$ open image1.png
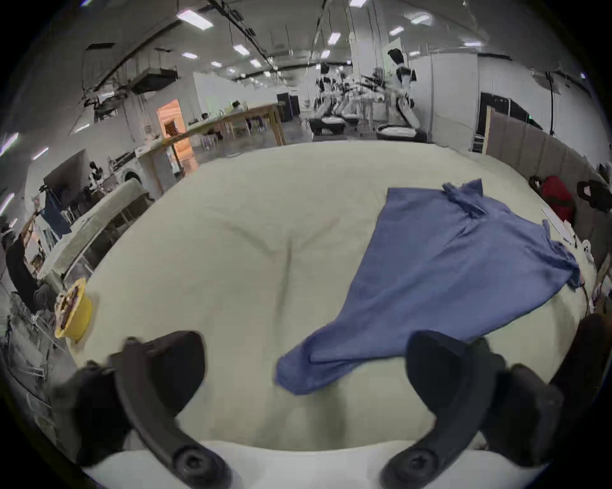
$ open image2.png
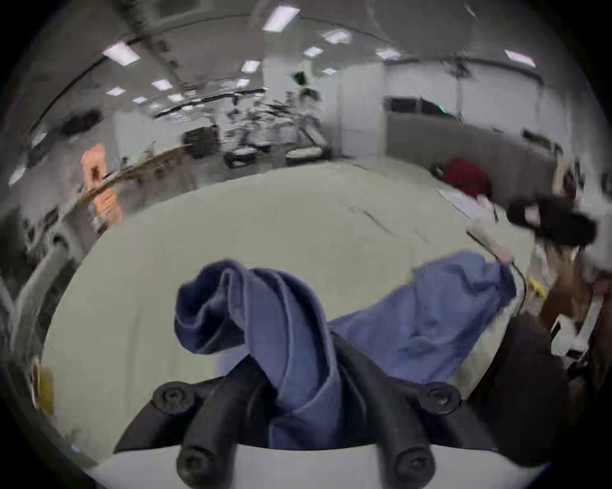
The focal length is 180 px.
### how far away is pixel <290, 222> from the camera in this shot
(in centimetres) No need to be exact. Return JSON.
{"result_cm": 47}

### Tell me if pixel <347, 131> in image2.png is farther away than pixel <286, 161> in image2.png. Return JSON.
{"result": true}

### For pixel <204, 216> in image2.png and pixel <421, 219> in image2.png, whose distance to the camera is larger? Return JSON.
{"result": "pixel <204, 216> in image2.png"}

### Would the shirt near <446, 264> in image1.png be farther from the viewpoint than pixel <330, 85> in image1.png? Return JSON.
{"result": false}

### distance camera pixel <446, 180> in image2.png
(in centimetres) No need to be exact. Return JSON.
{"result_cm": 65}

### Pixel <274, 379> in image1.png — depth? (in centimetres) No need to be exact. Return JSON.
{"result_cm": 15}

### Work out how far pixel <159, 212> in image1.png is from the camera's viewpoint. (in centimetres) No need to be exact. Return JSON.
{"result_cm": 54}

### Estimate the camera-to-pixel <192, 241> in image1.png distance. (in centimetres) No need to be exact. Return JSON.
{"result_cm": 34}

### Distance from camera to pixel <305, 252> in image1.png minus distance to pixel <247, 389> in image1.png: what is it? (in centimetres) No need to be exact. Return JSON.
{"result_cm": 13}

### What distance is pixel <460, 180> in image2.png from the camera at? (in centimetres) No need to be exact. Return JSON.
{"result_cm": 57}

